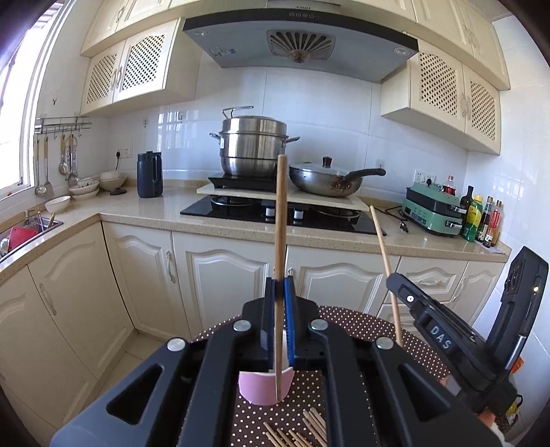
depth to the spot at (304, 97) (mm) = 981
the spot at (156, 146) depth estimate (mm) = 1143
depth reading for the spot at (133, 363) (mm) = 768
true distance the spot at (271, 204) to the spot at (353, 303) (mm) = 489
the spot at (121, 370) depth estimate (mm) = 691
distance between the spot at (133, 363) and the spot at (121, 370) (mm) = 93
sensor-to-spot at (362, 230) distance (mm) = 724
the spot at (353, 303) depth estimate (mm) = 735
